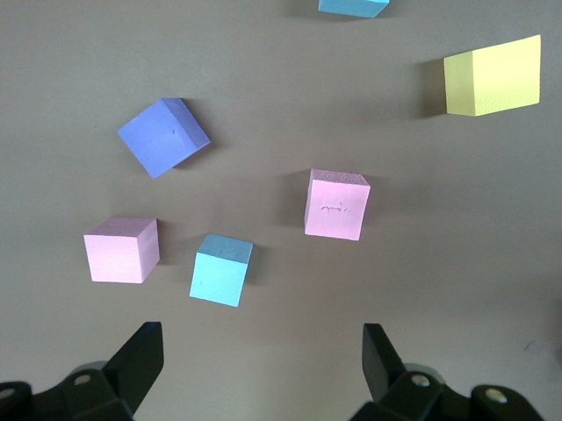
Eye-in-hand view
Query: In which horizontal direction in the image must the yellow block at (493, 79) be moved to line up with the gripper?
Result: Left.
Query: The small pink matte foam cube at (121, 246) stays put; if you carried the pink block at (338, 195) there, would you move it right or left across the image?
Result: Left.
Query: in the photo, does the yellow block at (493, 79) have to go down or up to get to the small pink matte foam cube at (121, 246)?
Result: Down.
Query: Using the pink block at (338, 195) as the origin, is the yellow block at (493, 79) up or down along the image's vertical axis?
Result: Up.
